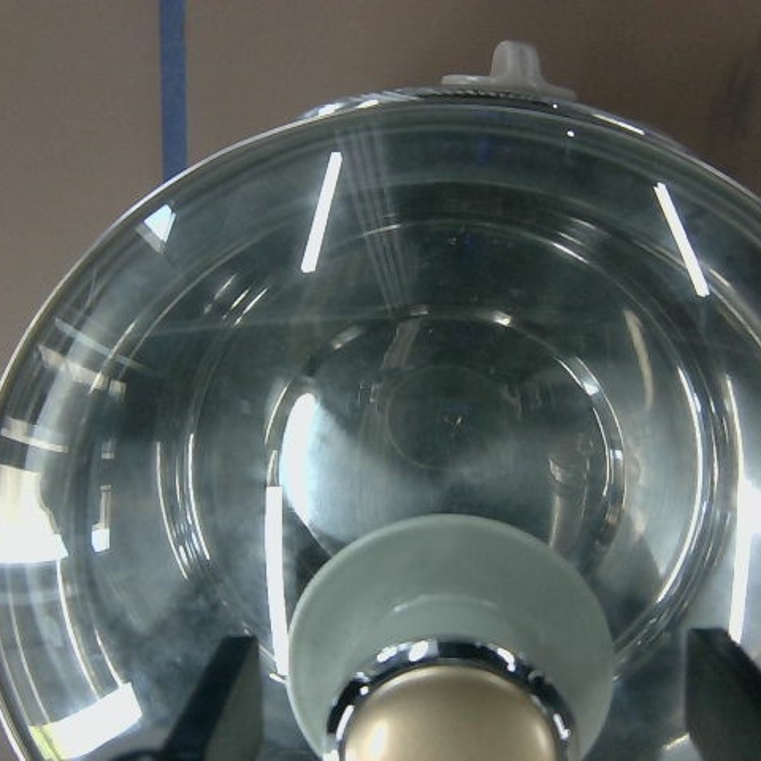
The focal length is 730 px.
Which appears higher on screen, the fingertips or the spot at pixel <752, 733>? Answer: the fingertips
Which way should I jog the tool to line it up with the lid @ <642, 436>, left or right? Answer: right
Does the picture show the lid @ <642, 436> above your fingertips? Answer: yes
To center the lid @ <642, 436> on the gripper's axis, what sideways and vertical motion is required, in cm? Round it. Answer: right: 6 cm, up: 3 cm
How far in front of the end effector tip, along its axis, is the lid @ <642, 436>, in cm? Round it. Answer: 8 cm
